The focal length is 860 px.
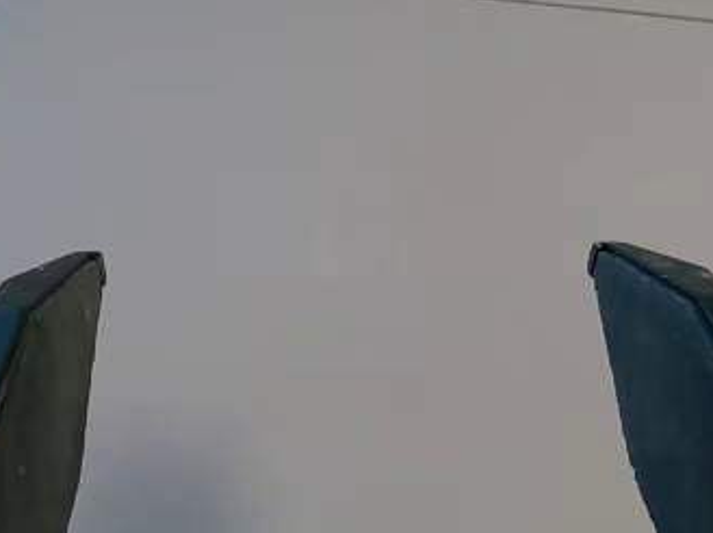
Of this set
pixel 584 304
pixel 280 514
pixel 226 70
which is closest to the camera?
pixel 280 514

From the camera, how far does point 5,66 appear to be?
13.83 inches

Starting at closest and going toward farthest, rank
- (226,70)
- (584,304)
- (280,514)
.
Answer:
(280,514) → (584,304) → (226,70)

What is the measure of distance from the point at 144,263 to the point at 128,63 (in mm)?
136

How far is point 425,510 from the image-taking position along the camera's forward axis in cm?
19.8

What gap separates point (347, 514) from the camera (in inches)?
7.69

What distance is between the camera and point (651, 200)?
30.0cm

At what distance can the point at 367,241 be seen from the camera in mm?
273

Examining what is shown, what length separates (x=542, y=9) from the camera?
0.42 m

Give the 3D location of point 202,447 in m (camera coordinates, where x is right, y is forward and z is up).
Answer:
(-0.037, 0.207, -0.044)

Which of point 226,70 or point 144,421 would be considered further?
point 226,70

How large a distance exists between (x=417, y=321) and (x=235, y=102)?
137mm

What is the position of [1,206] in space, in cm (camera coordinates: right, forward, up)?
(-11.8, 27.5, 2.0)

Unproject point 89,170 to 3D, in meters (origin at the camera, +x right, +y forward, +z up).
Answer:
(-0.094, 0.295, 0.034)

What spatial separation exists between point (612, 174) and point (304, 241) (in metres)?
0.12

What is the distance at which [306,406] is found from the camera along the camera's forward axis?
0.718 ft

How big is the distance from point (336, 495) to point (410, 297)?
72 mm

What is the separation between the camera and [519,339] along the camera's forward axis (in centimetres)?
24.3

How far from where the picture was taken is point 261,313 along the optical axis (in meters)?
0.24

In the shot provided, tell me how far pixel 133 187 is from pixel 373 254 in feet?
0.29

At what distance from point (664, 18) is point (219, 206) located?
0.26 meters

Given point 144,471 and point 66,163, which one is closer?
point 144,471

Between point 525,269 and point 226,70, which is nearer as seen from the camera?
point 525,269
